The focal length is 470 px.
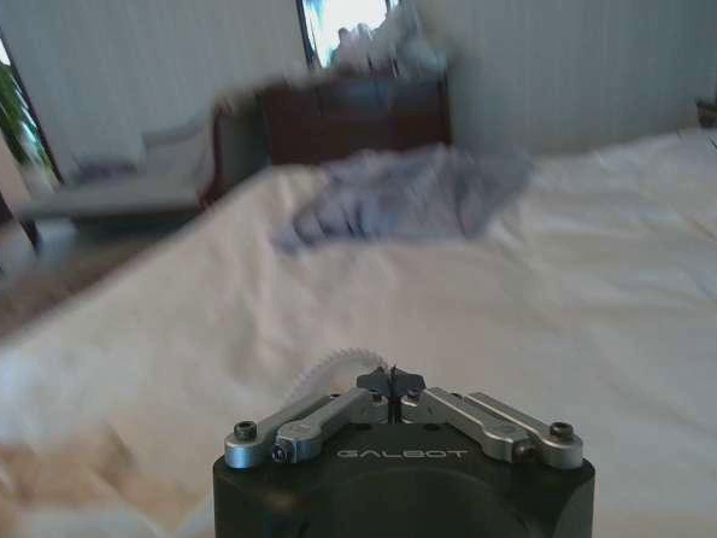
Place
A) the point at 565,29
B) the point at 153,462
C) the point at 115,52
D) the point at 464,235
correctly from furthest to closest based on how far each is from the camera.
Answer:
the point at 115,52 > the point at 565,29 > the point at 464,235 > the point at 153,462

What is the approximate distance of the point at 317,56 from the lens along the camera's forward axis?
318.4 cm

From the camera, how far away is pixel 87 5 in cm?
342.0

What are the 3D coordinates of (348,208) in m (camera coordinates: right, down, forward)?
(-0.018, -0.116, 0.902)

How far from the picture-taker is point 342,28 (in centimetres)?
291.1

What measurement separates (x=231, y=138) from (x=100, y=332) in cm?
246.8

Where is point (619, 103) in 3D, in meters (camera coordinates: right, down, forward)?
(1.646, -1.044, 2.934)

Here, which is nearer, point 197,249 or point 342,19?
point 197,249

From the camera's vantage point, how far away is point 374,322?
2.033 feet

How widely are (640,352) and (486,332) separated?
0.162 meters

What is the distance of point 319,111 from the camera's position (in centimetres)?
287.4

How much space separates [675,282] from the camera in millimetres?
586

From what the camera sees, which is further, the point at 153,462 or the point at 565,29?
the point at 565,29

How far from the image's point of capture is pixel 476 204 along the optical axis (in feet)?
3.130

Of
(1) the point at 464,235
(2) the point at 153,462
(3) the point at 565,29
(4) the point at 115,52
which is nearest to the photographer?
(2) the point at 153,462

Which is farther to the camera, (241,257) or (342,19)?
(342,19)

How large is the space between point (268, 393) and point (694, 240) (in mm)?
645

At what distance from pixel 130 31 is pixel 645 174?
11.949 feet

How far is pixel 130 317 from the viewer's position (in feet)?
2.393

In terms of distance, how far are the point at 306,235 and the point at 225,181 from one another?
7.506 ft

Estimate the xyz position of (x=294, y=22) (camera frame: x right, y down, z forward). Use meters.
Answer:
(-0.427, -1.654, 3.161)

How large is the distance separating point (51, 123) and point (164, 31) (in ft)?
4.417

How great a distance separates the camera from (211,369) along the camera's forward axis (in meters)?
0.561
